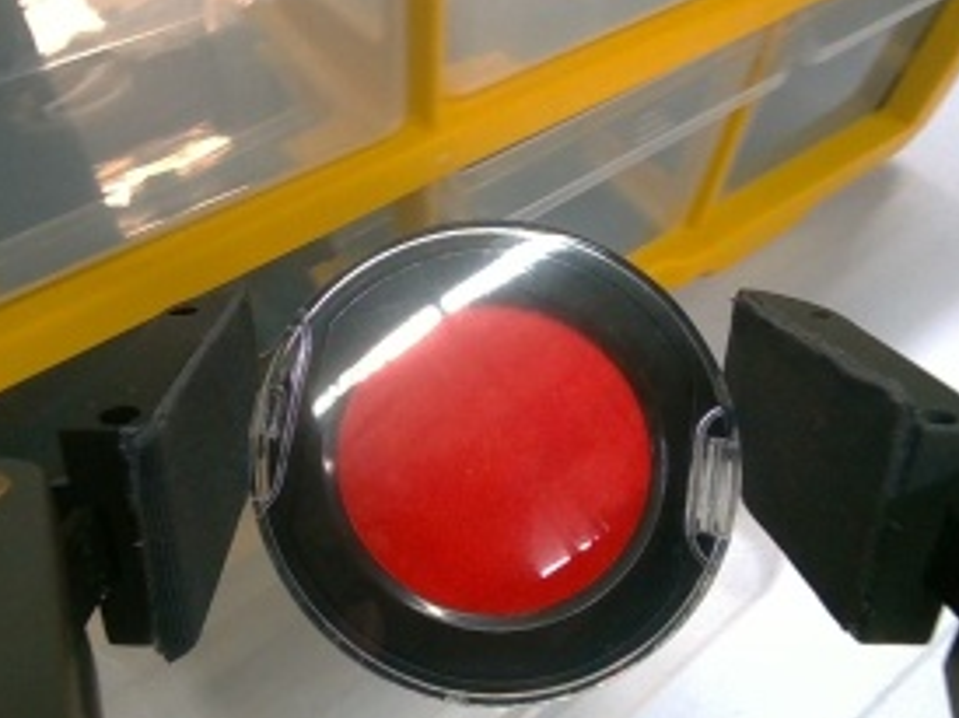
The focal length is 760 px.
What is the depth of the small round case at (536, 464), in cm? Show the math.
Actual size ≈ 5.5 cm
Opposite edges: (253, 464), (736, 464)
Size in the image = 736 − 253 = 483 px
Depth = focal length × actual size / size in the image = 760 × 5.5 / 483 = 8.7 cm
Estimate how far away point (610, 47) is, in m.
0.179
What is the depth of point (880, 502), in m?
0.079
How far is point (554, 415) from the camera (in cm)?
8.9
